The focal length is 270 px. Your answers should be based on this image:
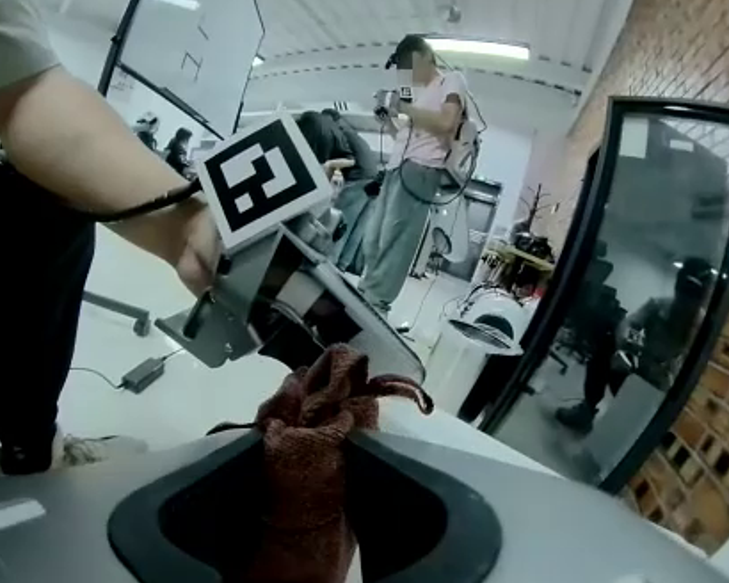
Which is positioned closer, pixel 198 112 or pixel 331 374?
pixel 331 374

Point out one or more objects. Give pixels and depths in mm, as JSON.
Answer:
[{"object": "person", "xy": [416, 171], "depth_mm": 1337}]

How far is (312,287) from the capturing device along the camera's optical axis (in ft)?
0.50

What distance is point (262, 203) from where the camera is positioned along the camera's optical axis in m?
0.12

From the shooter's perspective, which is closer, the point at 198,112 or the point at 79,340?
the point at 79,340

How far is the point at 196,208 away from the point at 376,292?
1429 mm

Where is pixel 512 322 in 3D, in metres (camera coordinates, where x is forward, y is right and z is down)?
(1.082, 0.618, 0.124)

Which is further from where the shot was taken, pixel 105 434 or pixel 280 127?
pixel 105 434

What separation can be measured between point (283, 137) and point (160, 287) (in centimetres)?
126.7

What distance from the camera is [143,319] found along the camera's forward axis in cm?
63.0

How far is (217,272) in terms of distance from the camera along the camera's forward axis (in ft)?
0.42

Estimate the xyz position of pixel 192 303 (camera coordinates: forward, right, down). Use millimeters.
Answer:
(985, -724, 48)

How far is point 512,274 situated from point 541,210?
3.794 ft

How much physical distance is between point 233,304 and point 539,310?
1037 mm

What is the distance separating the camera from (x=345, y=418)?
0.10 metres

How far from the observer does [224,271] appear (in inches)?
4.99

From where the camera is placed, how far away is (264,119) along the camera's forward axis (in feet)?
0.42

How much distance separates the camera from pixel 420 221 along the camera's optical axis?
1451 millimetres
